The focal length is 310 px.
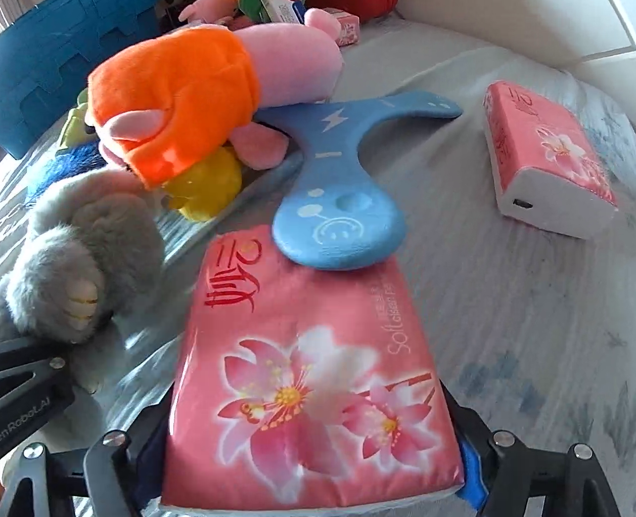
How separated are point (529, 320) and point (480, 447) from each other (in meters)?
0.114

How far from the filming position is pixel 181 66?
0.131 meters

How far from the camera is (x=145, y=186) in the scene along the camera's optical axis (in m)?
0.145

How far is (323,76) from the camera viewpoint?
0.177 metres

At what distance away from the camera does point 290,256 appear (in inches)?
4.52

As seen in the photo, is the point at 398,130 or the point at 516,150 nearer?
the point at 516,150

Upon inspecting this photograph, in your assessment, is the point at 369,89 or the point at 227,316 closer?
the point at 227,316

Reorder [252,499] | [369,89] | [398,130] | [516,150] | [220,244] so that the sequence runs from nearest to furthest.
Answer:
[252,499] → [220,244] → [516,150] → [398,130] → [369,89]

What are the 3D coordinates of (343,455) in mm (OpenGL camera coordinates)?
(7, -51, -69)

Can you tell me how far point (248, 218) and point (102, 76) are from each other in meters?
0.137

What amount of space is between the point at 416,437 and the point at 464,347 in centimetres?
8.9

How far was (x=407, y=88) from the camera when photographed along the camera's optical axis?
27.2cm

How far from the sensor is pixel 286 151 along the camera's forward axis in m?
0.214

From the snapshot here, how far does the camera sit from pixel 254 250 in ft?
0.416

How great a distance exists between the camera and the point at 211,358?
91 millimetres

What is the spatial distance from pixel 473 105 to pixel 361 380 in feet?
0.953

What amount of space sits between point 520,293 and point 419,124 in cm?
16.2

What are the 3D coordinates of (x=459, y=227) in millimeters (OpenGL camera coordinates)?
(90, 21, -184)

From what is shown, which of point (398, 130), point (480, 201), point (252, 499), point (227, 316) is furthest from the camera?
point (398, 130)

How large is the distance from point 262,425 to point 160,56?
0.584 feet

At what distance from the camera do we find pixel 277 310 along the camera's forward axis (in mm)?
104

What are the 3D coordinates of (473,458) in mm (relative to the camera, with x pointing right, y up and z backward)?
(43, -52, -63)

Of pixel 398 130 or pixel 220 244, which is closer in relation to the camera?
pixel 220 244
